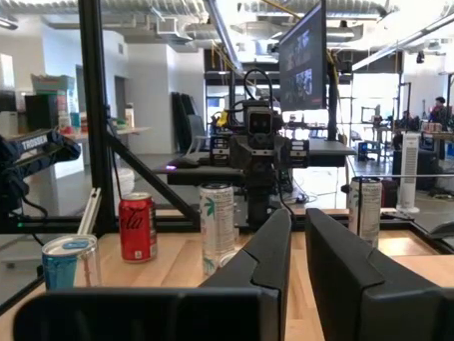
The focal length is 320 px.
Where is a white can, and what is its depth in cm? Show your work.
Position in the image: (216, 192)
Endpoints: (201, 230), (233, 228)
Size in the image = √((233 − 201)² + (230 − 228)²) = 32 px
Real size ≈ 5.4 cm
Distance from the camera = focal length × real size / size in the image = 320 × 5.4 / 32 = 54.0 cm
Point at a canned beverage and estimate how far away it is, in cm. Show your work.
Position in the image: (138, 234)
Endpoints: (136, 192), (139, 261)
Size in the image = √((139 − 136)² + (261 − 192)²) = 69 px
Real size ≈ 12.7 cm
Distance from the camera = focal length × real size / size in the image = 320 × 12.7 / 69 = 58.9 cm
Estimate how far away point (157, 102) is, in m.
5.156
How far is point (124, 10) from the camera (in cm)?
437.0
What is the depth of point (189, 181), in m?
1.237
